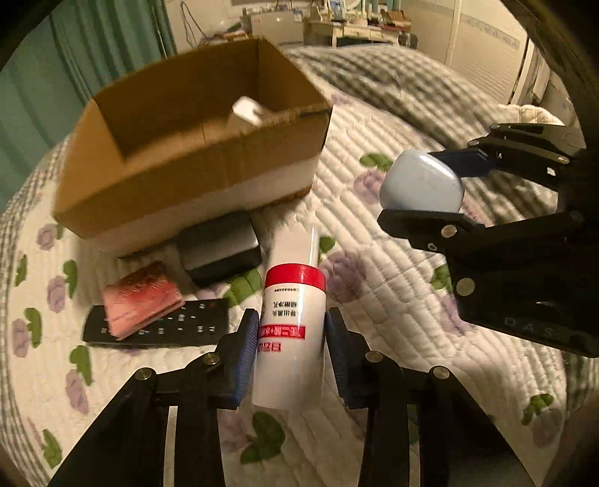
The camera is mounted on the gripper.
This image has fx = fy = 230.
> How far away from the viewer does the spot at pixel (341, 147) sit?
The spot at pixel (341, 147) sits about 23.9 cm away.
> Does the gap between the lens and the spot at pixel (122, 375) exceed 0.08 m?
yes
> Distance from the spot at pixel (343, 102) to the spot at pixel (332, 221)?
19.2 cm
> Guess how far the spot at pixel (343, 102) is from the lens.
Maybe 26.4 cm.
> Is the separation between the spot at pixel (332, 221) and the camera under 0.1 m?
no
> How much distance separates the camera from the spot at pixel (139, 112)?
Close to 20.5 cm.
